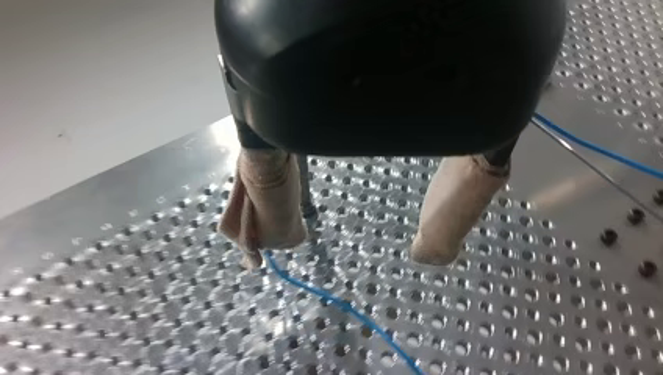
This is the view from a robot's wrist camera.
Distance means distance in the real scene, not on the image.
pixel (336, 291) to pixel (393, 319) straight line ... 3.9 centimetres
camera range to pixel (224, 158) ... 36.6 centimetres
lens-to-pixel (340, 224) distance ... 33.2 centimetres
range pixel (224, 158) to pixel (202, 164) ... 1.7 centimetres
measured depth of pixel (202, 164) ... 36.3 centimetres
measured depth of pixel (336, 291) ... 30.2 centimetres
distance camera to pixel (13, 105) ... 40.0 centimetres
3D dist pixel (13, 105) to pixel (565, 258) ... 44.8 centimetres
